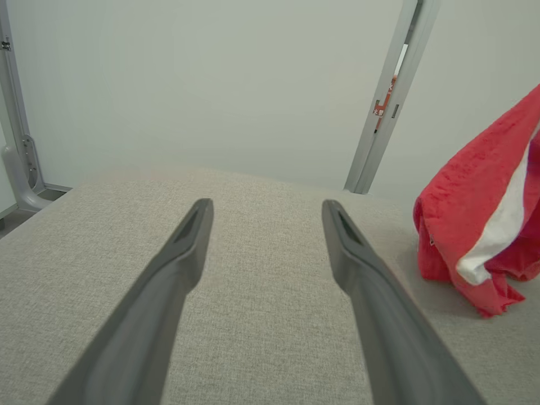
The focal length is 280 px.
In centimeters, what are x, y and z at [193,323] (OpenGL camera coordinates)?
(-6.2, -9.9, -22.3)

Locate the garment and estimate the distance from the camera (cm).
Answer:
[512,185], 21.6 cm

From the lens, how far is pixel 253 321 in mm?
234

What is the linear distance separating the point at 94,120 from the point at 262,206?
65.4 cm

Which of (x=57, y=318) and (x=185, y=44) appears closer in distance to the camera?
(x=57, y=318)

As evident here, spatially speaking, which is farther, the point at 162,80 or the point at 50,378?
the point at 162,80

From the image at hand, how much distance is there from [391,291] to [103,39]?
33.52 inches

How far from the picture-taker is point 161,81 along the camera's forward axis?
2.275 ft

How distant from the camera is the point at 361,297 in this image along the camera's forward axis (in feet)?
0.240

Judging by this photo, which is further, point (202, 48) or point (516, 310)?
point (202, 48)

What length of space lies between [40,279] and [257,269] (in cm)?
20.1

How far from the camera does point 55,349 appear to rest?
0.621 feet

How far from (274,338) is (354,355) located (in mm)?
65

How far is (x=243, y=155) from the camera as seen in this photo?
2.565 feet

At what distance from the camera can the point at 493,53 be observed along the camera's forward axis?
62.6cm

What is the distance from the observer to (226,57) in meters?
0.660

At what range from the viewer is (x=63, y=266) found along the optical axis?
25.2 cm

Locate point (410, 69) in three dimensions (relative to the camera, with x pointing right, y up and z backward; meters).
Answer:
(0.337, 0.320, -0.655)
